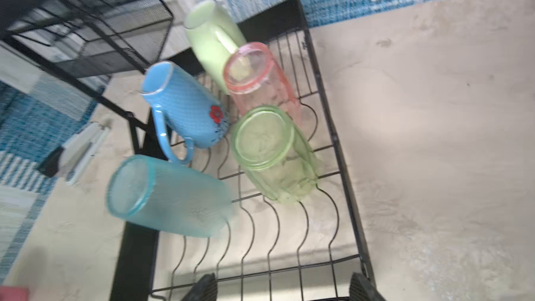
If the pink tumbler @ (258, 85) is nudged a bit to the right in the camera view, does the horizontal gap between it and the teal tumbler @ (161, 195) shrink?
no
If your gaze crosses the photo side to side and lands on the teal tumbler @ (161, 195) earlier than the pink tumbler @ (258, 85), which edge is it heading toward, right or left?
right
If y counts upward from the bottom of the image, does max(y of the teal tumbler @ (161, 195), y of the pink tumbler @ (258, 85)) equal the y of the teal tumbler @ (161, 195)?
no
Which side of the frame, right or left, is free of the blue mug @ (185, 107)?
right
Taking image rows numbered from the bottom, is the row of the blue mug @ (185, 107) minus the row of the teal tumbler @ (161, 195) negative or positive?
positive
